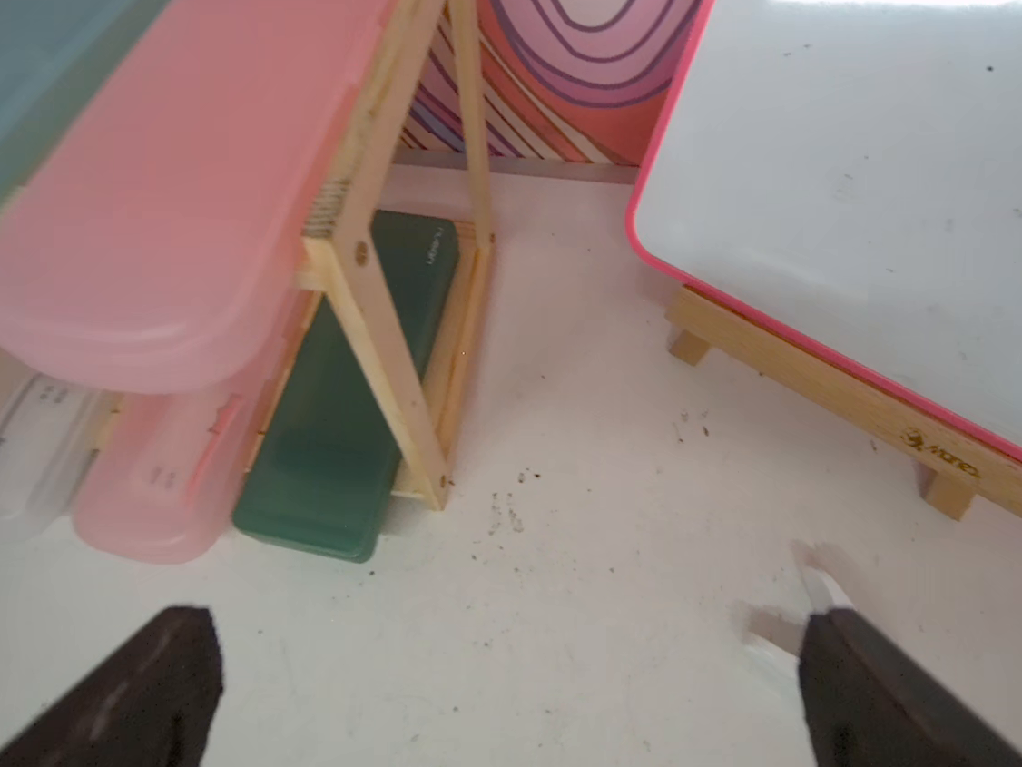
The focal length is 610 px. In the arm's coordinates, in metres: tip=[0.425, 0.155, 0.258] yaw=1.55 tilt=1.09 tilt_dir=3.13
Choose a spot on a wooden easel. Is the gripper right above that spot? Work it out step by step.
Wooden easel: pixel (854, 396)
Going straight down, the gripper lands at: (529, 731)
Error right in the picture ≈ 0.168 m
Error up in the picture ≈ 0.134 m
Picture right, in the arm's axes = (cos(yaw), sin(yaw)) = (cos(1.55), sin(1.55)) = (0.021, 1.000)
Picture up, in the arm's axes = (-sin(yaw), cos(yaw)) = (-1.000, 0.021)
Move = error right × picture right + error up × picture up = 0.168 × (0.021, 1.000) + 0.134 × (-1.000, 0.021) = (-0.130, 0.171) m
Target = tip + move = (0.425, 0.155) + (-0.130, 0.171) = (0.295, 0.326) m
Distance to move = √((-0.130)² + 0.171²) = 0.215 m
Lined up (within 0.02 m)? 0.215 ≥ 0.02, so no
